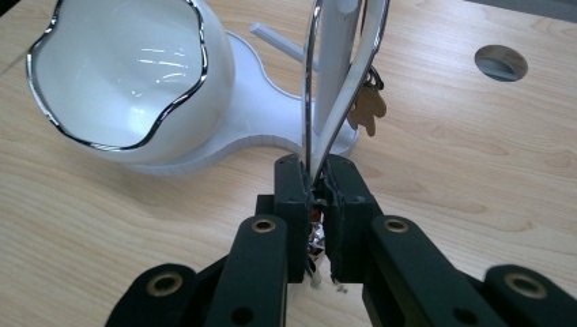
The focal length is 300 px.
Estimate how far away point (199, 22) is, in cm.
18.1
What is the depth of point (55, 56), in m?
0.210
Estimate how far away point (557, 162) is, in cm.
24.4
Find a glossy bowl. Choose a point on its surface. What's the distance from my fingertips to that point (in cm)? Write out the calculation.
Where the fingertips would meet: pixel (311, 180), depth ≈ 11.2 cm
Glossy bowl: pixel (131, 63), depth ≈ 24.6 cm
Ahead = object depth - fingertip depth = 24.6 - 11.2 = 13.4 cm
Right of the fingertips ≈ -14.0 cm
Down from the fingertips ≈ -9.0 cm
Straight-line distance = √(ahead² + right² + down²) = √(13.4² + (-14.0)² + (-9.0)²) = 21.4 cm
